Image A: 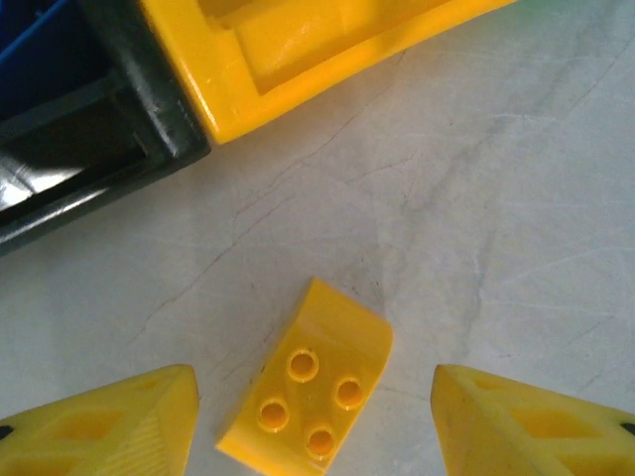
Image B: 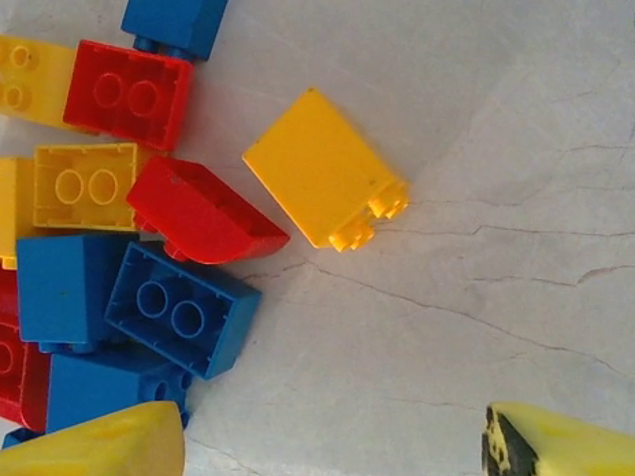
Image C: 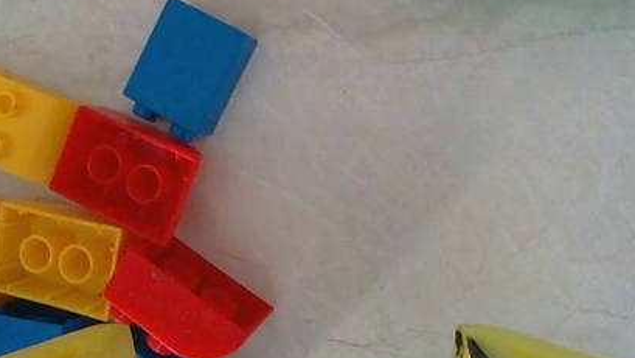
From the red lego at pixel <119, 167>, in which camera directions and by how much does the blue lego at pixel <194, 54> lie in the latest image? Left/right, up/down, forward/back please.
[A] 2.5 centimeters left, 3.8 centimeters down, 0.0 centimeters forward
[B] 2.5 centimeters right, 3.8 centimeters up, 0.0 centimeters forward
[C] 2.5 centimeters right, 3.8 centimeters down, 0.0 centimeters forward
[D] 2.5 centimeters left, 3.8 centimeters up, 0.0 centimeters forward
[B] 2.5 centimeters right, 3.8 centimeters up, 0.0 centimeters forward
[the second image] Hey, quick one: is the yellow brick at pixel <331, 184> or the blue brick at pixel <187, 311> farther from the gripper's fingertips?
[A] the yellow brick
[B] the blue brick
[B] the blue brick
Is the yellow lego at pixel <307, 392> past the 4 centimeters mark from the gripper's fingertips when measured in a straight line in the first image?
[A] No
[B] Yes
[A] No
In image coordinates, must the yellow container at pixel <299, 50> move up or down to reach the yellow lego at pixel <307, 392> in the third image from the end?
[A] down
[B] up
[A] down
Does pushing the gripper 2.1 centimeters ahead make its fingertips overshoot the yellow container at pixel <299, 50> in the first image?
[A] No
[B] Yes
[A] No
